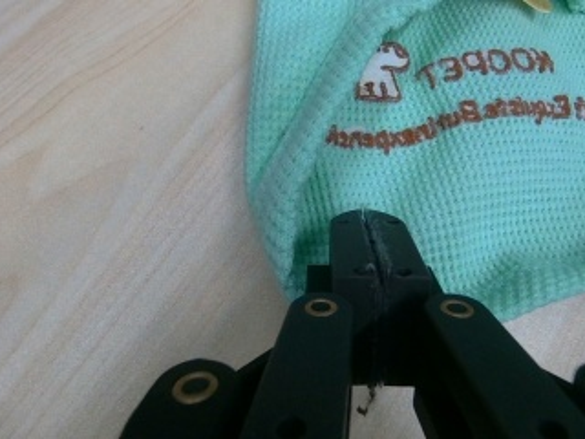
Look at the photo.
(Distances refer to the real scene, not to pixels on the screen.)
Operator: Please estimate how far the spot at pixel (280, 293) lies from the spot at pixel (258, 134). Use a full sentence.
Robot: As the crow flies, the spot at pixel (280, 293) to the spot at pixel (258, 134) is 1.7 in.
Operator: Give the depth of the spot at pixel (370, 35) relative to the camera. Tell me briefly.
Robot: The spot at pixel (370, 35) sits 4.0 in from the camera.
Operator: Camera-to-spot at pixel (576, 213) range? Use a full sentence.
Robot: The camera is separated from the spot at pixel (576, 213) by 3.8 in.
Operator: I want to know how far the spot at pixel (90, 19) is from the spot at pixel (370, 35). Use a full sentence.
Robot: The direct distance between the spot at pixel (90, 19) and the spot at pixel (370, 35) works out to 3.6 in.
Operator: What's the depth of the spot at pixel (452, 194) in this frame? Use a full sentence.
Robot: From where the picture was taken, the spot at pixel (452, 194) is about 3.7 in away.
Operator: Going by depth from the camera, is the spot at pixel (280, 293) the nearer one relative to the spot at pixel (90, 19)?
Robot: Yes.
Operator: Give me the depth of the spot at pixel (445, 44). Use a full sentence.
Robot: From the viewpoint of this photo, the spot at pixel (445, 44) is 4.2 in away.
